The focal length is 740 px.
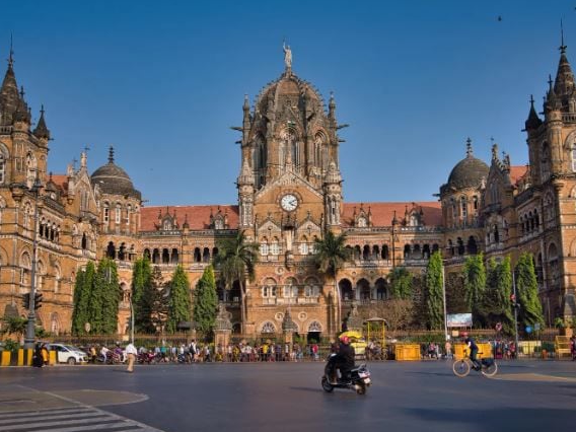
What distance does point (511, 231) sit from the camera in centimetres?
7271

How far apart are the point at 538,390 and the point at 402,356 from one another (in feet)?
95.9

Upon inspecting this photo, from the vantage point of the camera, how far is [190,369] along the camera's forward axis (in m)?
37.7

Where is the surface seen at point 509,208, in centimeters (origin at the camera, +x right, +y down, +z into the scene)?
(2205, -76, 7308)

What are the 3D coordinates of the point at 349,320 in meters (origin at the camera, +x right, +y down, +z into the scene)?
(5.56, 9.51, 66.65)

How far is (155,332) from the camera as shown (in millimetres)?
70848

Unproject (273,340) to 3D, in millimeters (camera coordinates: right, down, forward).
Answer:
(-1242, 10507, 62261)

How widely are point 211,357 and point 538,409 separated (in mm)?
38491

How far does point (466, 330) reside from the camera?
64.3m

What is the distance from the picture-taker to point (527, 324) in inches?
2408

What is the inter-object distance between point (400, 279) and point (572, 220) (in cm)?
2068

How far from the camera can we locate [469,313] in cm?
6195

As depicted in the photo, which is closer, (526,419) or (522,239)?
(526,419)

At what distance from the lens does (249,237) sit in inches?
3119

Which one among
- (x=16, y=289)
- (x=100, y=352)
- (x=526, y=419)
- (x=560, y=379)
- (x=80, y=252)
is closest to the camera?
(x=526, y=419)

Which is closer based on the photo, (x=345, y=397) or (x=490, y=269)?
(x=345, y=397)

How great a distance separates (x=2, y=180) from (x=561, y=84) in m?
49.9

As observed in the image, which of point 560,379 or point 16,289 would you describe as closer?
point 560,379

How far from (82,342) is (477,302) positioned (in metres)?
34.3

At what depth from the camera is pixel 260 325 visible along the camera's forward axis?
76.3m

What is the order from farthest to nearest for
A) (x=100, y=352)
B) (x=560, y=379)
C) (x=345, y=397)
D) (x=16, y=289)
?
(x=16, y=289) > (x=100, y=352) > (x=560, y=379) > (x=345, y=397)

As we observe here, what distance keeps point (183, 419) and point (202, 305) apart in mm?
56652

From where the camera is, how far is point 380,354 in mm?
51889
